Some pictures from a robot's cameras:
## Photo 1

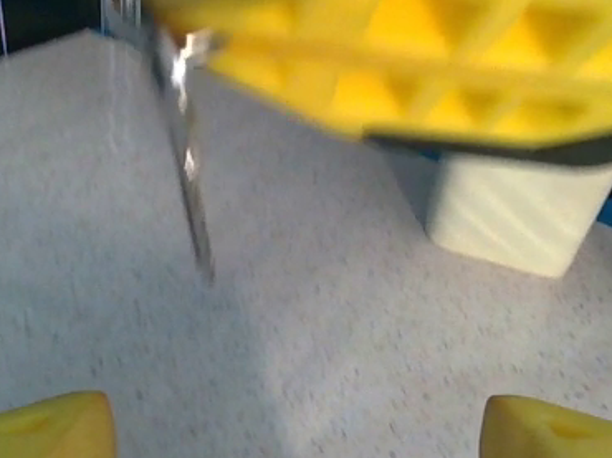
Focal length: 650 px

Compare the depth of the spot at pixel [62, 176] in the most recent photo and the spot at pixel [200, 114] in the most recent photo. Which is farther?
The spot at pixel [200, 114] in the most recent photo.
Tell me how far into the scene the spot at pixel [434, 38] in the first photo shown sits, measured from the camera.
6.6 cm.
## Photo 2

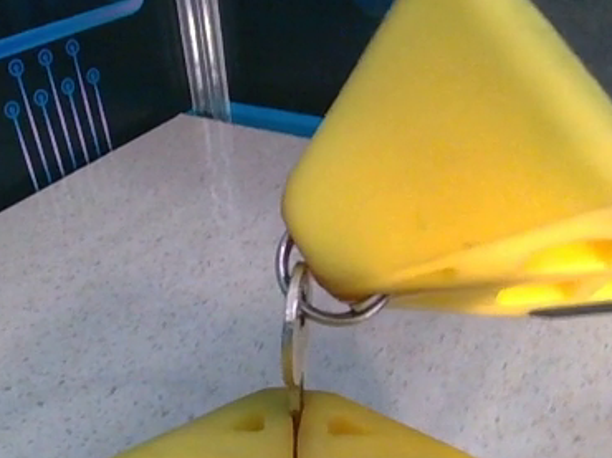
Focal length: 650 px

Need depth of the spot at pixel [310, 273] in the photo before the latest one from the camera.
47.4 cm.
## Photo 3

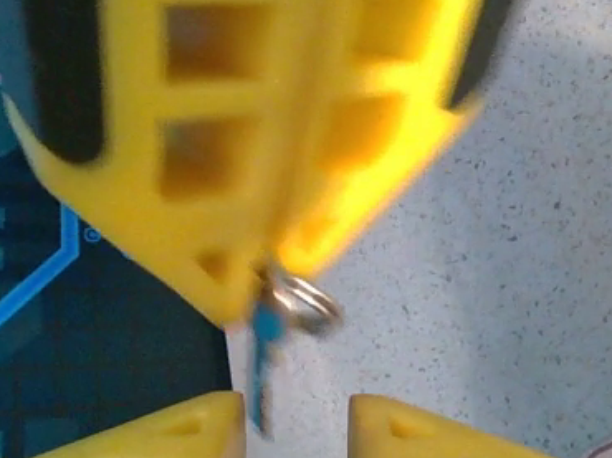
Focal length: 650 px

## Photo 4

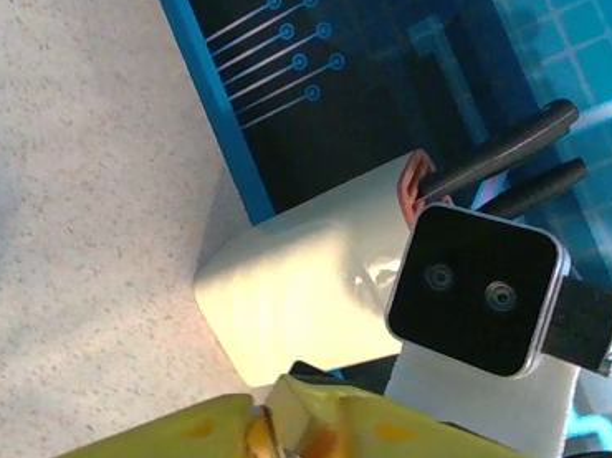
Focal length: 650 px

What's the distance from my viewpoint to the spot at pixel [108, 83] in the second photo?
74.7 cm.
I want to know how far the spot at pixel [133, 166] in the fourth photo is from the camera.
53.4 cm.
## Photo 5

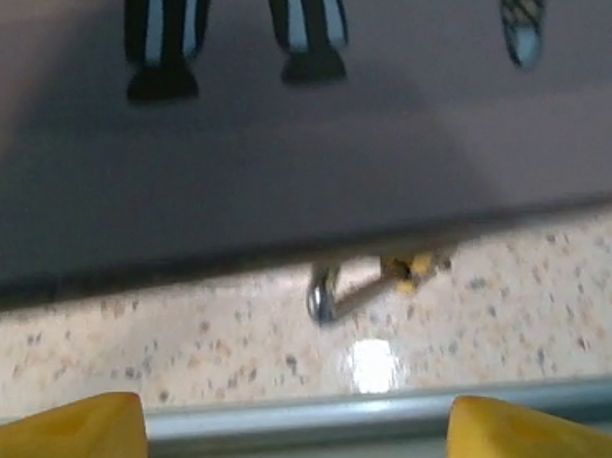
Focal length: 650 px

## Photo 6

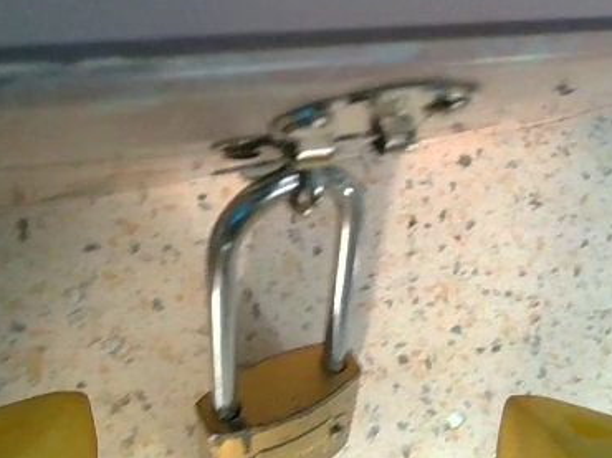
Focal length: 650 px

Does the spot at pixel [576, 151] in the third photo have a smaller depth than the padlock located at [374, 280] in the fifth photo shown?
No.
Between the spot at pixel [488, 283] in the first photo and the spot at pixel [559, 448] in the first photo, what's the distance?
43.9 cm.
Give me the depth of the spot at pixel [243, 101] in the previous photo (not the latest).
6.1 cm.
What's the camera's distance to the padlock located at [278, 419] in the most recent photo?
11.0 cm.
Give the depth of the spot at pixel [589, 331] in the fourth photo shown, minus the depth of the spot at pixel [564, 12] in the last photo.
11.6 cm.
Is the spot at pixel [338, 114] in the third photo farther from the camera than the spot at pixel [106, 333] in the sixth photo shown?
No.
